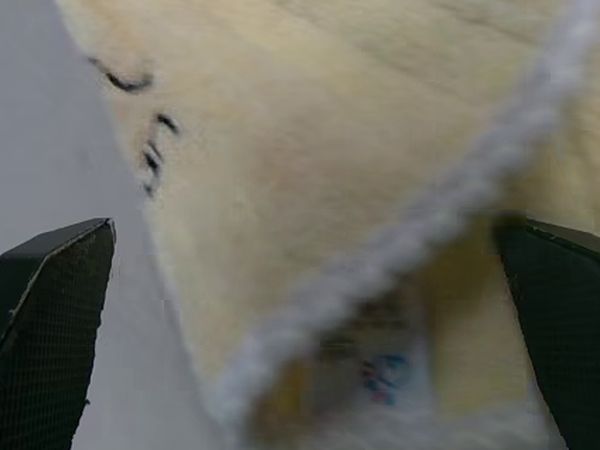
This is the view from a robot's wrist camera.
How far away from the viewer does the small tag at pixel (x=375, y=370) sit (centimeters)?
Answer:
11.0
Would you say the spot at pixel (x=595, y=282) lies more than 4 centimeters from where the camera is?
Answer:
yes
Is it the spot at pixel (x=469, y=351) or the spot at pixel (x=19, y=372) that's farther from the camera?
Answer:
spot at pixel (x=469, y=351)
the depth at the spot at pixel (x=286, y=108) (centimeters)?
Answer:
10.4
